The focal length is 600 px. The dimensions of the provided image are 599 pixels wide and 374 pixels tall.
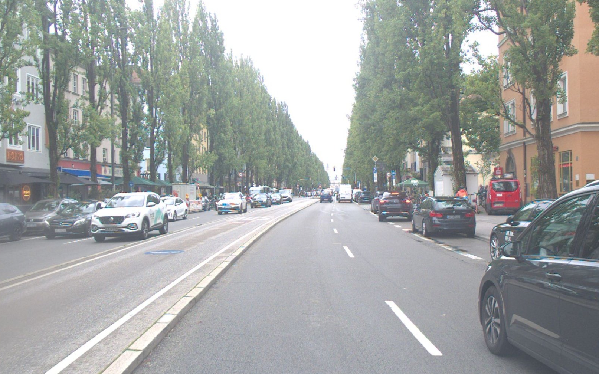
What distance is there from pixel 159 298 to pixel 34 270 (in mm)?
6268

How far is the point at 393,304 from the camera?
821 cm

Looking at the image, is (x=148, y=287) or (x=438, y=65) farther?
(x=438, y=65)

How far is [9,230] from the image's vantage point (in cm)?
2296

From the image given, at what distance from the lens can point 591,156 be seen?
34805 mm

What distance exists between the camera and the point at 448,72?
125ft

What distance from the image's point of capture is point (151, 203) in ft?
74.0

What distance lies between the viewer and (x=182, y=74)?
65.9m

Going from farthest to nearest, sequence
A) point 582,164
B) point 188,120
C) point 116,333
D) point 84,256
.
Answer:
point 188,120 → point 582,164 → point 84,256 → point 116,333

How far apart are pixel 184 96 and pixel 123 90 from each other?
1333cm

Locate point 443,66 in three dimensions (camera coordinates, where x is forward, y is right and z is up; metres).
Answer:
(42.01, 10.03, 7.98)

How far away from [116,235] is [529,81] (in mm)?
16649

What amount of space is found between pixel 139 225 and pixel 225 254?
8.42 meters

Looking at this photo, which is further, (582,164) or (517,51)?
(582,164)

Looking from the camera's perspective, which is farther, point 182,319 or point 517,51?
point 517,51

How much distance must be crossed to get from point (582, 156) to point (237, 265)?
28625 mm

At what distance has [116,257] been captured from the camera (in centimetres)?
1403

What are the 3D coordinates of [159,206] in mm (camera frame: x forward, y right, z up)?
(23405, -5499, -718)

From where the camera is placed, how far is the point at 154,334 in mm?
6137

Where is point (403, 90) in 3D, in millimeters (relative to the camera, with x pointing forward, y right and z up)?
(42566, 7389, 6514)

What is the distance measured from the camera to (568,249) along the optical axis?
14.7ft

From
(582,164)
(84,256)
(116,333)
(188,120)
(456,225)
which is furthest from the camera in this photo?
(188,120)

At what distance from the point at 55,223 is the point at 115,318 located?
18639 mm
